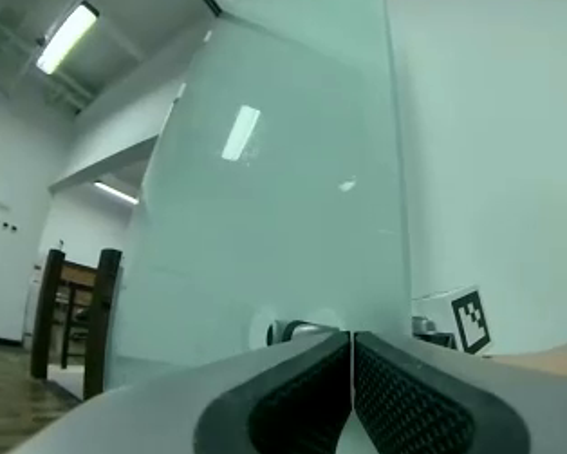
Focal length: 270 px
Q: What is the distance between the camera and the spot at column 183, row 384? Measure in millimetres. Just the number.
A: 78
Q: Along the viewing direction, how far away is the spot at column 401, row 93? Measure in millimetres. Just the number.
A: 807
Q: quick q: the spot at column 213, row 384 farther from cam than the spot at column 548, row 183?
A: no
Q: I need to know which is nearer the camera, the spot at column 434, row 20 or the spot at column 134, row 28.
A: spot at column 434, row 20
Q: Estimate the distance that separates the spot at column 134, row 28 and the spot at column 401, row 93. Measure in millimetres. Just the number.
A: 2976
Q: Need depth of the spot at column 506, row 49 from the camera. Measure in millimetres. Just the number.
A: 640
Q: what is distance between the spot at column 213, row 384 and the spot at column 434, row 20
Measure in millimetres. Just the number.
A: 1329
